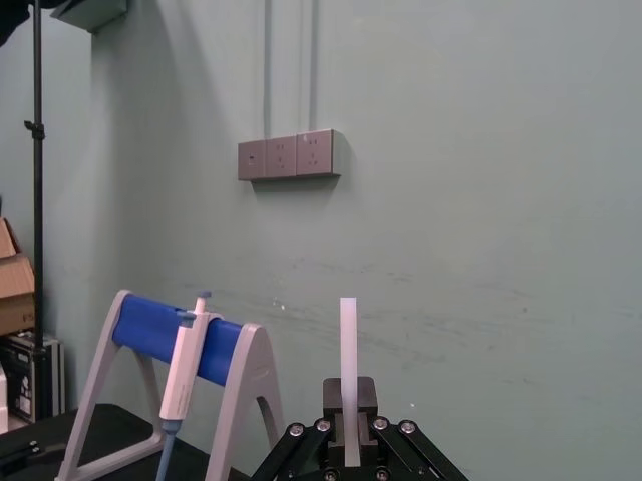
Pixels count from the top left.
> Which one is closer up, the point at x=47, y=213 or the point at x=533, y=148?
the point at x=533, y=148
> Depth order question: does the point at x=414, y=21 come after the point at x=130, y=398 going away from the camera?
no
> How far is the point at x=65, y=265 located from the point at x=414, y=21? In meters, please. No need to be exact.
~1.5 m
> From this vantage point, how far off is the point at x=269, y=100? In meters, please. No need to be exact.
~0.9 m
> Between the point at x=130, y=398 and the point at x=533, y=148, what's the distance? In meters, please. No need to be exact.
~1.4 m
